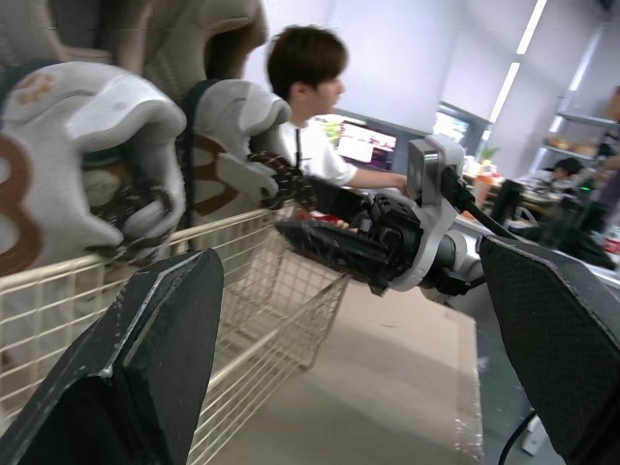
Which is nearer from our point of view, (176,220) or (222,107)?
(176,220)

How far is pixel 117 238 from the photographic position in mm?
159

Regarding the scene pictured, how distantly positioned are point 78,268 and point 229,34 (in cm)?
20.4

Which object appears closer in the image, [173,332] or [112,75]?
[173,332]

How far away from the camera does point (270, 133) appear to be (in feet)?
0.856

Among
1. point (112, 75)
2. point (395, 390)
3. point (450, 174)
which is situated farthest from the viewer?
point (395, 390)

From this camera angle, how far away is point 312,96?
0.930 metres

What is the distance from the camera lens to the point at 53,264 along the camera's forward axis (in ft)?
0.484

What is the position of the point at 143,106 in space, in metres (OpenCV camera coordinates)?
(-0.067, -0.050, 0.150)

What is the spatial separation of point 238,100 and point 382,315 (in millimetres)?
337

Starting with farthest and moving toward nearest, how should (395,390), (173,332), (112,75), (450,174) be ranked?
(395,390), (450,174), (112,75), (173,332)

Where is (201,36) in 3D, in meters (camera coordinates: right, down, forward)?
(-0.076, -0.133, 0.256)

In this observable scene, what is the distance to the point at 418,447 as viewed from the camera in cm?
30.6

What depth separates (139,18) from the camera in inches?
8.07

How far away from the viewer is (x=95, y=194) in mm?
159

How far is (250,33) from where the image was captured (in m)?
0.274

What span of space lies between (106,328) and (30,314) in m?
0.115

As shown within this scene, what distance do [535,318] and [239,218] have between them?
0.208 metres

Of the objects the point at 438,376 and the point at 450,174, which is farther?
the point at 438,376

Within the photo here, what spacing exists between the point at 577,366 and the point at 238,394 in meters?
0.272

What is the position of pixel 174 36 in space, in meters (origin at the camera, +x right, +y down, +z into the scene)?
(-0.094, -0.133, 0.256)

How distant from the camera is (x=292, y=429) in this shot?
0.286 meters
